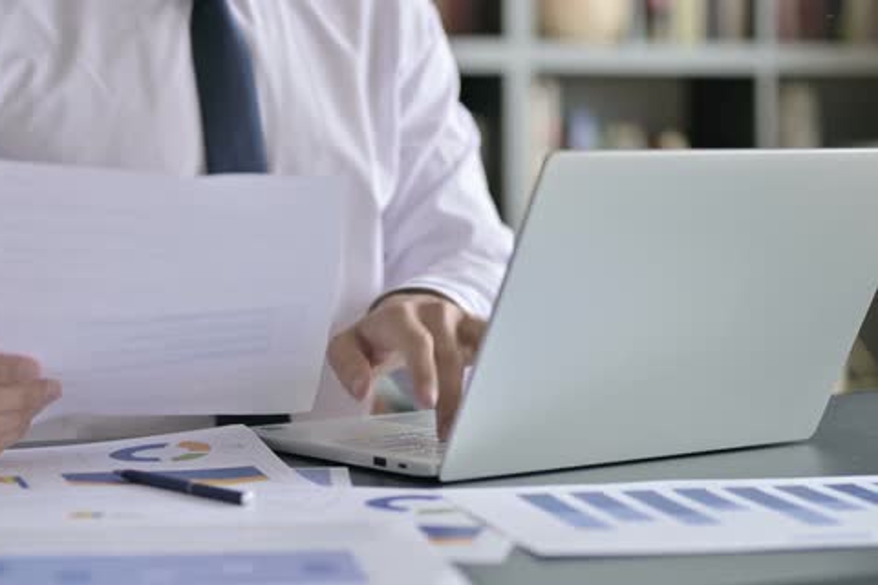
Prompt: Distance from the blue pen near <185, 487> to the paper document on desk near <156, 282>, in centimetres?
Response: approx. 15 centimetres

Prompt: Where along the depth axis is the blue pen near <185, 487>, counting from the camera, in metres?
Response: approx. 1.23 metres

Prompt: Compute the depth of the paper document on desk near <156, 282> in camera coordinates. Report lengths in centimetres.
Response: approx. 132 centimetres

